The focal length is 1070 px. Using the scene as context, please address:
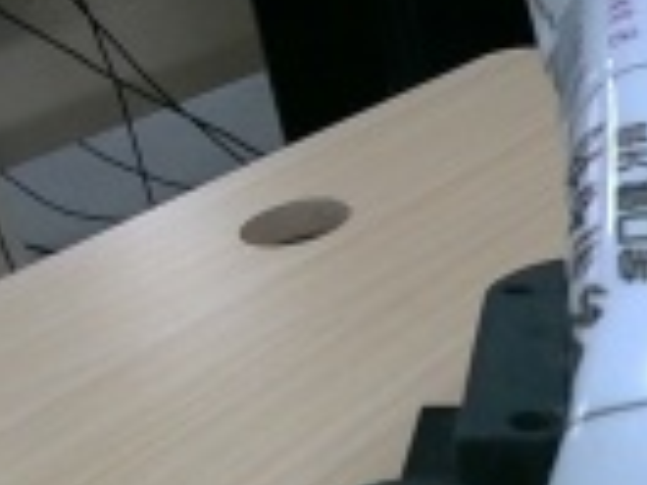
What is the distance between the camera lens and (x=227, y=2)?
6.129 feet

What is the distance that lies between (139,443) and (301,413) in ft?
0.166

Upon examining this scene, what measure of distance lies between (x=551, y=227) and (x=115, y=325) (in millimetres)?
172

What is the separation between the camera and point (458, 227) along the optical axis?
1.468 feet

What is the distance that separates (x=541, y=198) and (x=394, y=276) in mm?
82

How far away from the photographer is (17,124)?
1.713m

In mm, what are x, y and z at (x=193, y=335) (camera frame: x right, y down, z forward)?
(-45, 34, 413)

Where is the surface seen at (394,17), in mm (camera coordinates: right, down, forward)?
(102, -310, 1497)

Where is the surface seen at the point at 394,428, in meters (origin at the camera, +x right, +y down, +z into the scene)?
(0.022, 0.057, 0.327)

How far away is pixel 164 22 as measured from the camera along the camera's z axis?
1812 millimetres

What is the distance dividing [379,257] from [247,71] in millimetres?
1516

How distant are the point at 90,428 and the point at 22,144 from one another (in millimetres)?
1412

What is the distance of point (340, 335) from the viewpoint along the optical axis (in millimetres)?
388

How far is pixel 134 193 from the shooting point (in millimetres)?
2012

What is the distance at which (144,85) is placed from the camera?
1.803 meters

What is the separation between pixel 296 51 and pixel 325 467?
1231 millimetres

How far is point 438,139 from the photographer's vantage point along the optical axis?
21.64 inches

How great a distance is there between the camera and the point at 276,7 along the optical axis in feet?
4.842
